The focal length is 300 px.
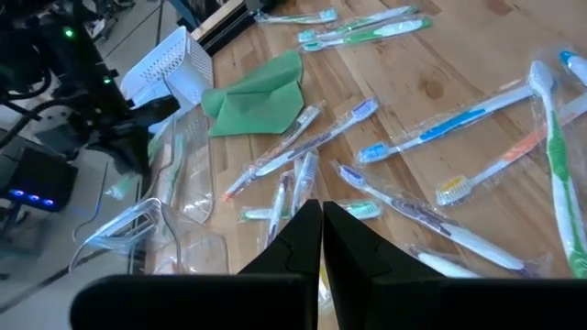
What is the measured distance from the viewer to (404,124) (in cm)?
31.9

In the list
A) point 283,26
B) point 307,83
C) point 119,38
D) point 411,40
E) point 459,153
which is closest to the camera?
point 459,153

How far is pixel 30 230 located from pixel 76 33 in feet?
12.29

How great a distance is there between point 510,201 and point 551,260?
0.05 meters

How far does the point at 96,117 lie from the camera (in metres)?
0.35

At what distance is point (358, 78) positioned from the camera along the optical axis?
0.39 metres

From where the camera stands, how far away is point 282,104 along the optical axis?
1.427 ft

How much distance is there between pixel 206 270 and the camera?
0.38 meters

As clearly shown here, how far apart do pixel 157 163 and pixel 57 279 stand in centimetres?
261.7

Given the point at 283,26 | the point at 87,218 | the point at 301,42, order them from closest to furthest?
1. the point at 301,42
2. the point at 283,26
3. the point at 87,218

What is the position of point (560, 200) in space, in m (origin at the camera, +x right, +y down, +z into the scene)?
(0.193, 0.024, 0.213)

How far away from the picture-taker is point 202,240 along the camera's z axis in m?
0.41

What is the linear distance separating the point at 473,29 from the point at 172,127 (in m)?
0.53

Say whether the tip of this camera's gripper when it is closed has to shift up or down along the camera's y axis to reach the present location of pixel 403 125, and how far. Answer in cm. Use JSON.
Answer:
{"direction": "up", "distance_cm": 6.5}

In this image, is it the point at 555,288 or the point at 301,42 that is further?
the point at 301,42

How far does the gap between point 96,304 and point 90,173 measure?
3.61 metres

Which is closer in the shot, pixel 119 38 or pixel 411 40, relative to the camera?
pixel 411 40

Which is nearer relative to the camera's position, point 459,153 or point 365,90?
point 459,153

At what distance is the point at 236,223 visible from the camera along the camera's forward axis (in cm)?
39.2

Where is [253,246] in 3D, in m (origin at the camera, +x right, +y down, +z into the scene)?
(-0.050, 0.095, 0.359)

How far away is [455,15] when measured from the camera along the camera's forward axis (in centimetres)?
34.8

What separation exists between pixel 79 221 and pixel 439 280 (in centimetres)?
328.4

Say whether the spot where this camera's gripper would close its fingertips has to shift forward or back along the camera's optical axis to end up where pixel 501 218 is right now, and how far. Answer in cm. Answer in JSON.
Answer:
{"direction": "forward", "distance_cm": 12.3}

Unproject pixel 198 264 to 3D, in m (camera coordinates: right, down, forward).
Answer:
(-0.129, 0.130, 0.396)

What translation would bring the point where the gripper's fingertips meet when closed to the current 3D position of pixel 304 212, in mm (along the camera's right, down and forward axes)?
(-7, -5, -15)

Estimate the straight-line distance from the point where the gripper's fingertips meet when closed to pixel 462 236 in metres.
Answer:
0.18

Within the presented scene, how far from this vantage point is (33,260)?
2772 millimetres
